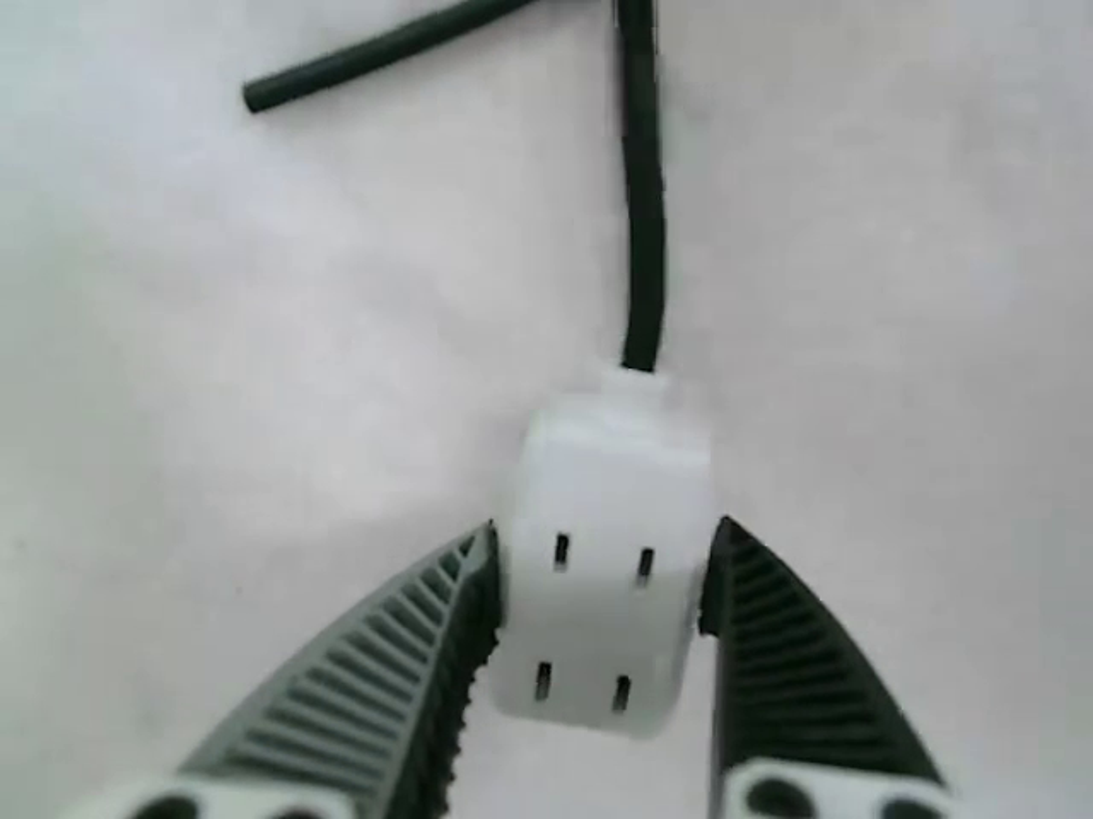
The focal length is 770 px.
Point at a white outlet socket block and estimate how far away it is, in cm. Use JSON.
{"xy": [612, 480], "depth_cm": 10.5}
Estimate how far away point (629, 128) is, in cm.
11.0
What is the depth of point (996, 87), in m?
0.11
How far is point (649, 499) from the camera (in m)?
0.10
